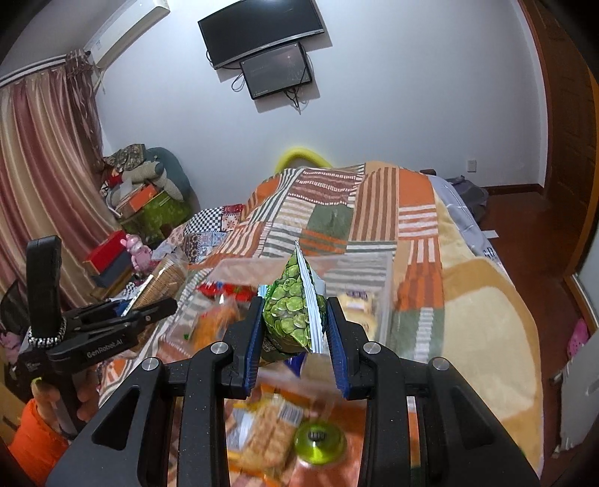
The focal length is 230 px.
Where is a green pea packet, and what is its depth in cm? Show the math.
Pixel: (294, 313)
Opposite edges: (265, 302), (325, 301)
Apparent size = sqrt((325 - 265)^2 + (302 - 301)^2) = 60 px
Actual size ≈ 2.9 cm
Distance from the camera = focal length * actual size / apparent size = 230 * 2.9 / 60 = 11.1 cm
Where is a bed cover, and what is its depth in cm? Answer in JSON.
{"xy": [460, 308], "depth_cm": 20.7}
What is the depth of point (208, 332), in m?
0.198
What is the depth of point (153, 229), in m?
1.408
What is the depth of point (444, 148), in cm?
120.3
